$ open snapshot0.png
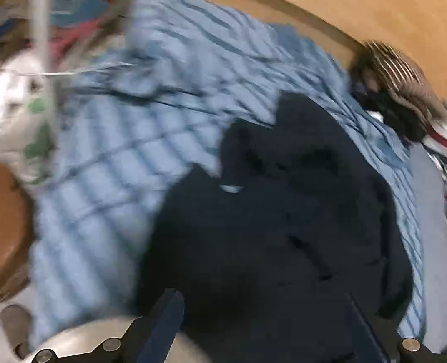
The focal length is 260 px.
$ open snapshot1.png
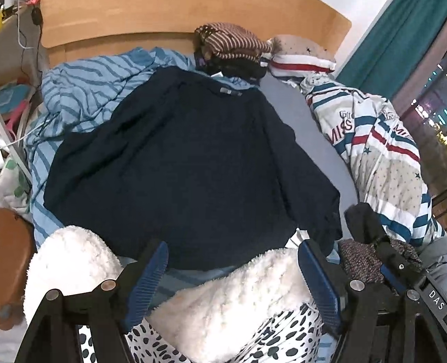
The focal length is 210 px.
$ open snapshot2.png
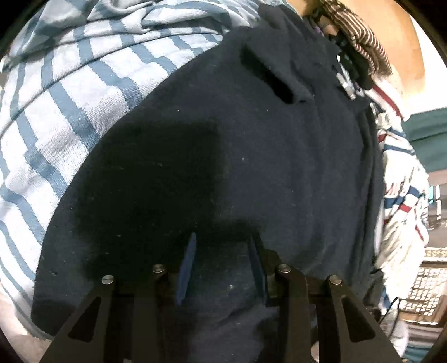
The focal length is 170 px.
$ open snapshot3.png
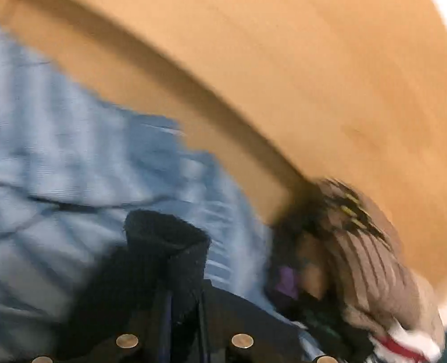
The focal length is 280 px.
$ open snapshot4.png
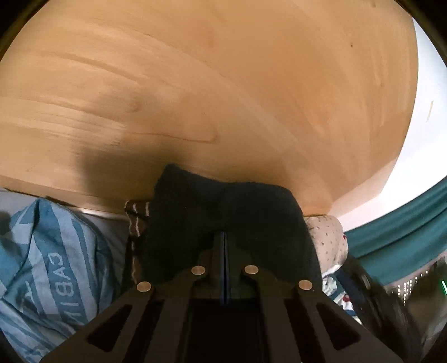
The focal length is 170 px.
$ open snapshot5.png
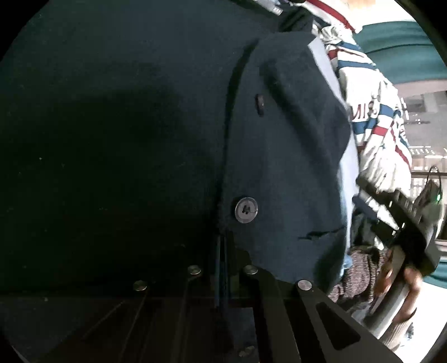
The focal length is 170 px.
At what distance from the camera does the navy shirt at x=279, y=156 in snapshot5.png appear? approximately 0.163 metres
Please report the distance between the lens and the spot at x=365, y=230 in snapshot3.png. approximately 0.300 metres
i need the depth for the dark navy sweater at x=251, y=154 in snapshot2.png approximately 0.163 metres
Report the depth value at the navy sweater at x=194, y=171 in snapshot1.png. approximately 0.502 metres
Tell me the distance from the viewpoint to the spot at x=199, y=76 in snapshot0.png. approximately 0.374 metres
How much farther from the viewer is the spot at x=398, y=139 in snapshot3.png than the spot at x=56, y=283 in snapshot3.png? approximately 0.208 metres
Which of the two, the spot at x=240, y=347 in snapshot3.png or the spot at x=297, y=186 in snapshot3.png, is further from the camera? the spot at x=297, y=186 in snapshot3.png
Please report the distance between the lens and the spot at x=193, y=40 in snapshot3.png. approximately 0.284 metres
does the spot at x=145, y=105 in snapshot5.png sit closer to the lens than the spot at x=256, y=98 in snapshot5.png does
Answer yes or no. yes
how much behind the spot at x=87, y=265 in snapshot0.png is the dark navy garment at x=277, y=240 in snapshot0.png approximately 0.063 metres
